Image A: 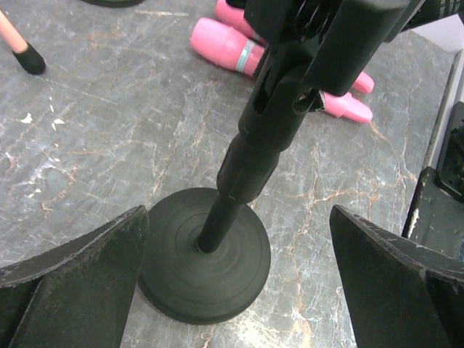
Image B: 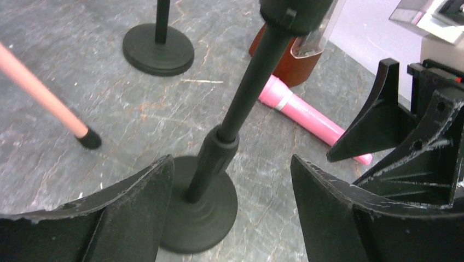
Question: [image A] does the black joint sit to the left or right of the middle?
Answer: left

